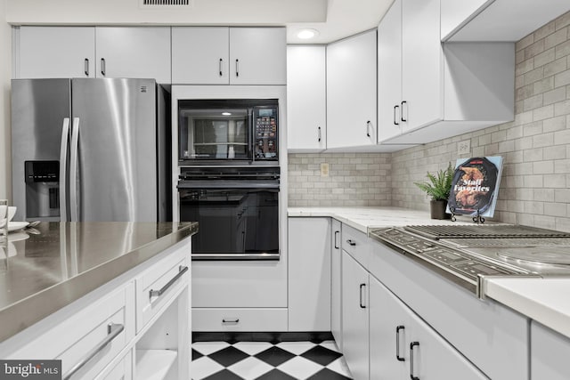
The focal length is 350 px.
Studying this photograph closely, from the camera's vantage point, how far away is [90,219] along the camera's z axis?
2332 mm

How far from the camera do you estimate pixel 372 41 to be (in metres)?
2.54

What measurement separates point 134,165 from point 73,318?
1.91 m

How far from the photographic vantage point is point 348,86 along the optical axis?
8.71 ft

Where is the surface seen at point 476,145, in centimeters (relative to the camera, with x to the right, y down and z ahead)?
(102, -24, 188)

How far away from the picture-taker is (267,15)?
8.11 feet

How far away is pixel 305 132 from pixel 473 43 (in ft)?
4.56

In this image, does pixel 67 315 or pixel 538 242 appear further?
pixel 538 242

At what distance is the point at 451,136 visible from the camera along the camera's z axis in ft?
6.95

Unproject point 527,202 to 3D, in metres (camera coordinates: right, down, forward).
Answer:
(1.04, 0.05, 1.51)

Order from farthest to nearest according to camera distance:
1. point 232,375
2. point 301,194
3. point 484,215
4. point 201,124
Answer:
point 301,194 → point 201,124 → point 232,375 → point 484,215

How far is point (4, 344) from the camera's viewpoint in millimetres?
430

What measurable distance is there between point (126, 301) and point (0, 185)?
223cm

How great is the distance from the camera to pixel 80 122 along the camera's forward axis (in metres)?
2.33

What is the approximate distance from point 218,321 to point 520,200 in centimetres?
198

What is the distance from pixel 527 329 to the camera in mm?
592

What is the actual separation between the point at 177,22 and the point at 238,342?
7.50 feet

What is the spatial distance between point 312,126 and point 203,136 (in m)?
0.84

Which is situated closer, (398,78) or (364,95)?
(398,78)

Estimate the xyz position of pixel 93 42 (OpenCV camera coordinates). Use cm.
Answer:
(-135, -104, 249)

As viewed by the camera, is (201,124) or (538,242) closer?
(538,242)

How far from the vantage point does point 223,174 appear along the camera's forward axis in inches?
98.4

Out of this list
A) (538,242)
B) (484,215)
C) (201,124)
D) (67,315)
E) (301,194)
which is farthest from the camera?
(301,194)
